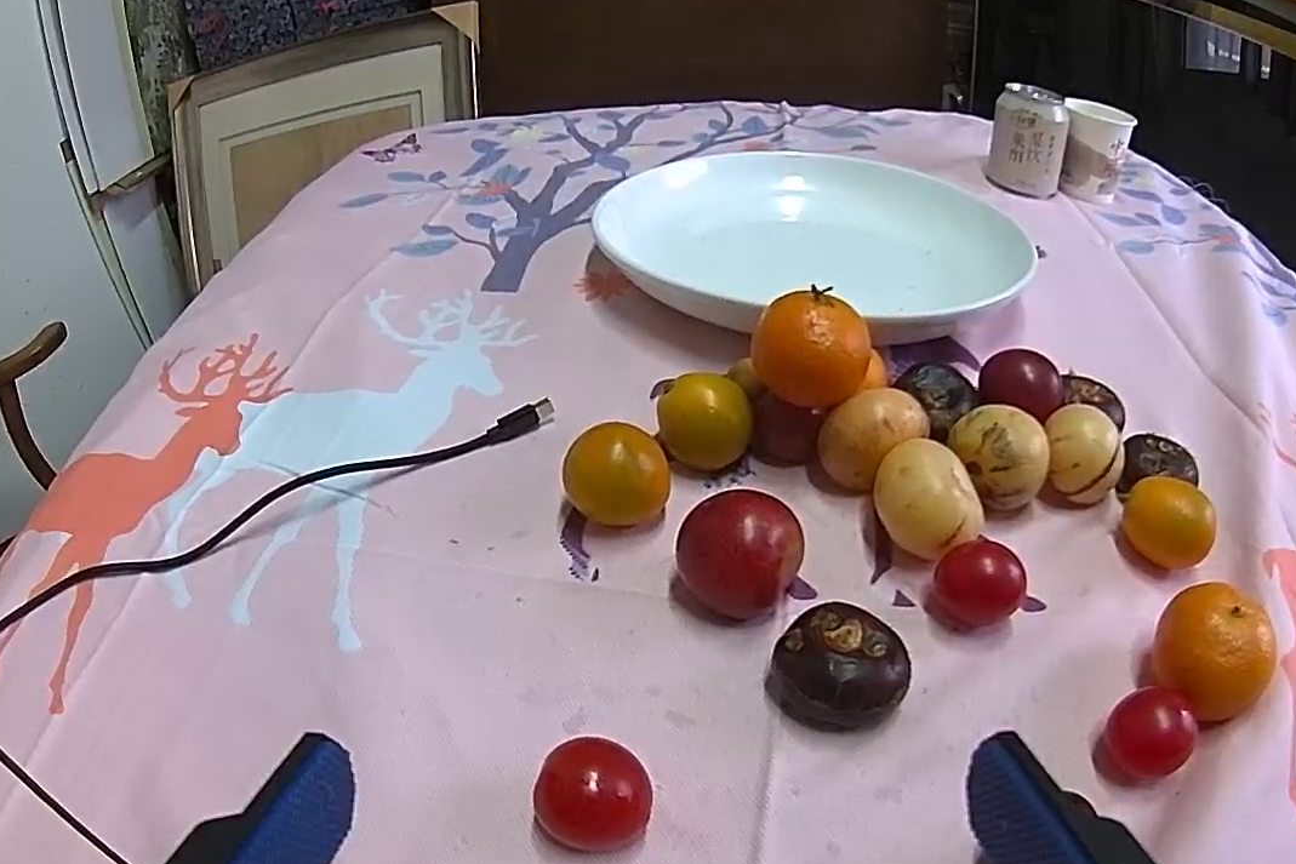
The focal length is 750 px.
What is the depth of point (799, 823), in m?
0.193
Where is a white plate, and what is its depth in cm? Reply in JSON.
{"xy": [713, 236], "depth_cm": 43.8}
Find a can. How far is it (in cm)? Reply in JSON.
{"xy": [1029, 121], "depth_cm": 48.2}
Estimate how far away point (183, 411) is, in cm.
32.8
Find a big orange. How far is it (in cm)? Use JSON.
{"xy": [1211, 641], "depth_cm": 18.5}
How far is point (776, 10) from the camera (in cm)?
103.2
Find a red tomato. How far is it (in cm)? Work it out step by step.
Location: (592, 788)
Edges: (534, 794), (651, 794)
Apparent size = 651 - 534 = 117 px
Physical size: about 3.0 cm
Depth = focal length * physical size / apparent size = 750 * 3.0 / 117 = 19.2 cm
